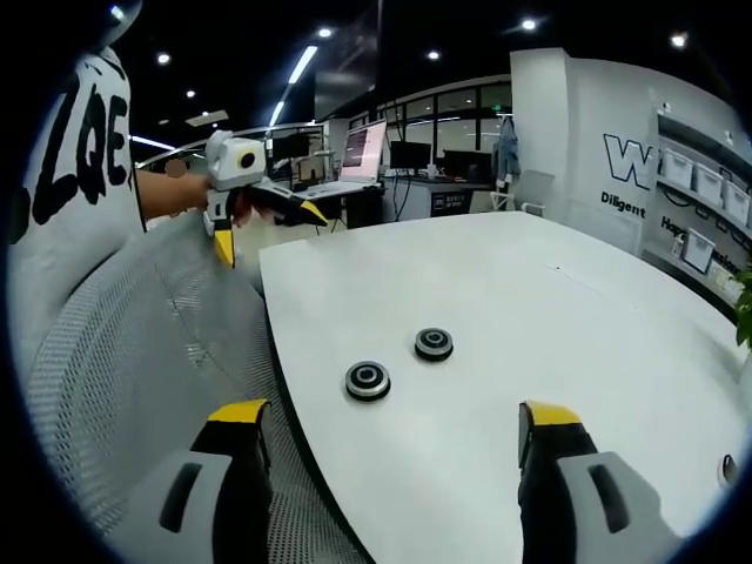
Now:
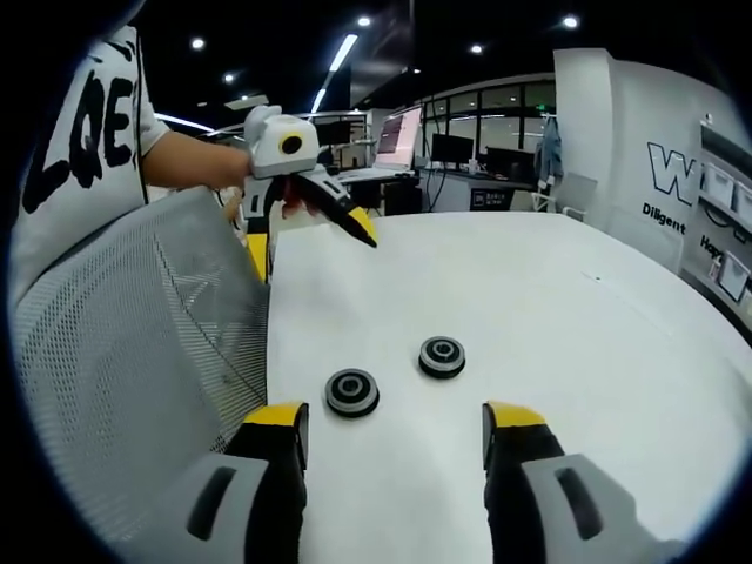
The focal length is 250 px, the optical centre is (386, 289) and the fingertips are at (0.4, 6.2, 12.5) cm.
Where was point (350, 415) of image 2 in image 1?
[368, 399]
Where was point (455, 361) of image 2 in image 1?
[445, 346]
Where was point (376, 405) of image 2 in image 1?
[389, 389]
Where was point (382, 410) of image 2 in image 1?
[393, 393]
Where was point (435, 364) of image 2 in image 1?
[429, 350]
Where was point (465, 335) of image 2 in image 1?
[449, 326]
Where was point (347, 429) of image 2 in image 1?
[365, 412]
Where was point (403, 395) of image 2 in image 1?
[406, 378]
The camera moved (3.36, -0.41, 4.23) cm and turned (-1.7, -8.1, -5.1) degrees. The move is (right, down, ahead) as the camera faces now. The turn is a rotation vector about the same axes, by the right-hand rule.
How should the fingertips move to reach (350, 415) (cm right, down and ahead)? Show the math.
In image 1: (368, 399)
Lens distortion: small
With the camera's turn undone = (368, 399) rotated by (1.7, 8.1, 5.1) degrees = (394, 390)
Shift in x = 394 - 350 = 44 px
Pixels from centre = 394 - 386 = 8 px
Depth = (focal length · move right - pixels from centre · move ahead) / shift = (250 · 3.36 - 8 · 4.23) / 44 = (840 - 33.84) / 44 = 806.16 / 44 = 18.3 cm
Right of the camera ≈ -2.9 cm
Down from the camera ≈ 10.2 cm
From the fingertips = (right, down, depth) - fingertips = (-2.9, 10.2, 18.3) - (0.4, 6.2, 12.5) = (-3.3, 4.0, 5.8) cm
Between the fingers? no
